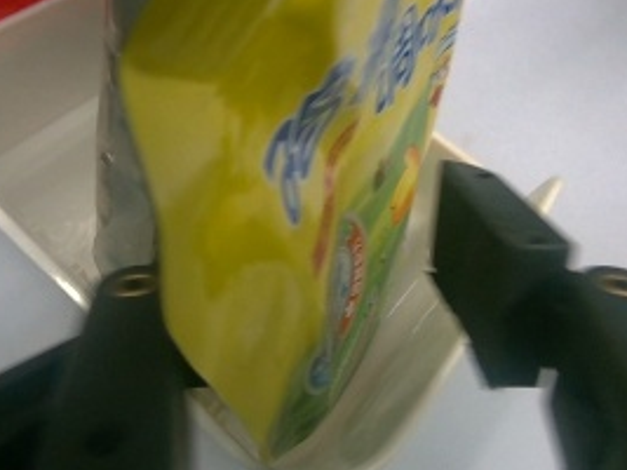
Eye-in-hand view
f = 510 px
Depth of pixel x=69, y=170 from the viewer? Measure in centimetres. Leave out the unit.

22.7

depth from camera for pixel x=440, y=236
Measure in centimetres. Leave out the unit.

10.2

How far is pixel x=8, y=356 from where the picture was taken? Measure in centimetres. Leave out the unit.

19.0

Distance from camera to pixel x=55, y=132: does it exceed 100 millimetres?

yes

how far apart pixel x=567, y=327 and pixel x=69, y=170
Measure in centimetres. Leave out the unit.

21.6

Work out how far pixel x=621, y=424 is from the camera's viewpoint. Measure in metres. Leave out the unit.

0.057

